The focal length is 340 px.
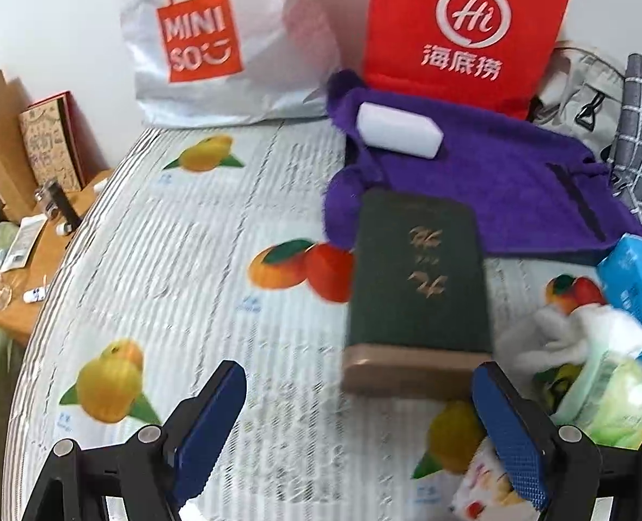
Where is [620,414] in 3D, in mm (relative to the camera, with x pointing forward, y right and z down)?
(118, 171, 89)

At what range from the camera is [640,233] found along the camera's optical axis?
0.25 meters

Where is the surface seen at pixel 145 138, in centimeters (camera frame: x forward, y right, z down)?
(36.1, -22.5, -15.4)

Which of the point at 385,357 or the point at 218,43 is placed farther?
the point at 218,43

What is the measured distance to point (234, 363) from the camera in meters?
0.10

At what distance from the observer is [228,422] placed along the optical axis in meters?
0.09

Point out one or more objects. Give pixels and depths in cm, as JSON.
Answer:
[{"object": "white MINISO bag", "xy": [213, 23], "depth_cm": 23.6}, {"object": "white block", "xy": [399, 135], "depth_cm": 30.9}, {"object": "red paper bag", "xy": [469, 2], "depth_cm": 25.7}, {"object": "dark green box", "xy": [420, 280], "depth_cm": 17.3}, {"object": "purple towel", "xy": [501, 171], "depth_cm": 33.3}, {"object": "fruit-print cover", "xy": [174, 267], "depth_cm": 25.0}]

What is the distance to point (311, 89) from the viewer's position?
33.8cm

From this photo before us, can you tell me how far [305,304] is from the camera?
0.770ft

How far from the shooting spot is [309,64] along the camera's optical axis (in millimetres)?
310

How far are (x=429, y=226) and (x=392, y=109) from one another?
193 millimetres

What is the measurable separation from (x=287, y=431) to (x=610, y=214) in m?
0.40

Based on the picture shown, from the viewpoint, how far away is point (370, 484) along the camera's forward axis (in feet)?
0.53

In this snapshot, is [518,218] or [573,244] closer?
[573,244]

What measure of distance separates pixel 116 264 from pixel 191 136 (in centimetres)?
18.1

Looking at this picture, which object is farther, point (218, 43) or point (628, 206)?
point (628, 206)

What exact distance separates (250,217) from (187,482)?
0.776 feet

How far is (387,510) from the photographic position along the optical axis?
0.15m
